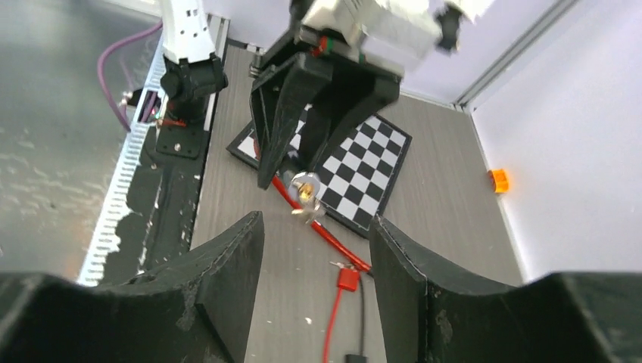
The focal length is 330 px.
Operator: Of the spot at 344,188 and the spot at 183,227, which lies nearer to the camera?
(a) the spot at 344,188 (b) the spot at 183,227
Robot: (b)
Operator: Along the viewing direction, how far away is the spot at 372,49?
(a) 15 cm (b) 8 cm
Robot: (a)
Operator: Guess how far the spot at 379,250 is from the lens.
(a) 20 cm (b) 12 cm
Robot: (b)
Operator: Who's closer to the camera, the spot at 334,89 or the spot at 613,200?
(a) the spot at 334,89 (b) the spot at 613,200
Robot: (a)
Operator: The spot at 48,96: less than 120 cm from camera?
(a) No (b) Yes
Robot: (b)
